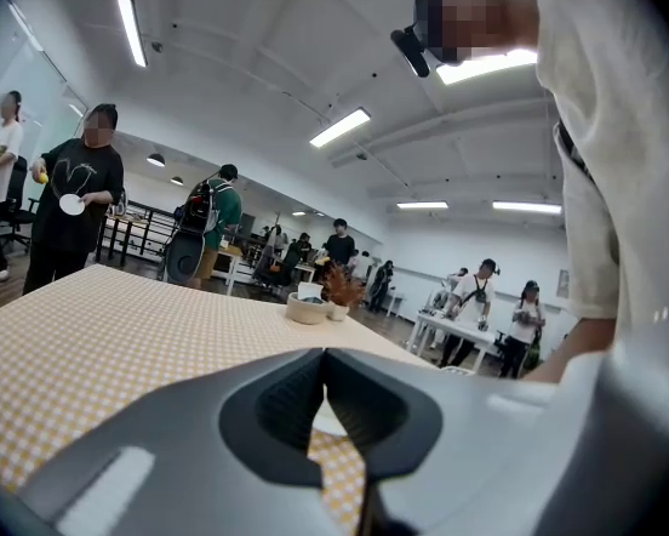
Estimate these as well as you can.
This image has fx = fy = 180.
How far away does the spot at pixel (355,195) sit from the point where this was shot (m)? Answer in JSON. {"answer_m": 4.67}
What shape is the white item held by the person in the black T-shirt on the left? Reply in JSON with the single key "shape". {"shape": "round"}
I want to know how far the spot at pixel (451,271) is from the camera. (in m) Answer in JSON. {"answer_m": 4.28}
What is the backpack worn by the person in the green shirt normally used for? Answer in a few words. carrying belongings
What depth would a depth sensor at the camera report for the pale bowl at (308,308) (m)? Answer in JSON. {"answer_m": 0.72}
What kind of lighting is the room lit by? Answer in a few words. bright white ceiling lights
